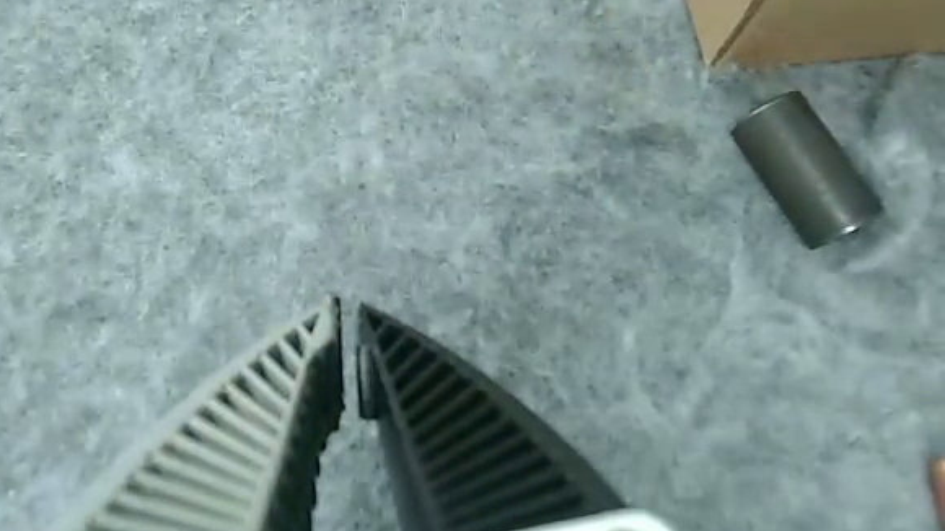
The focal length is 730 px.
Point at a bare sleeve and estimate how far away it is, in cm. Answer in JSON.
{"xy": [808, 170], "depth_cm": 15.7}
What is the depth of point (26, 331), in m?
0.157
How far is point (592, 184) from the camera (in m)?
0.163
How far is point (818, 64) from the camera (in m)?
0.173
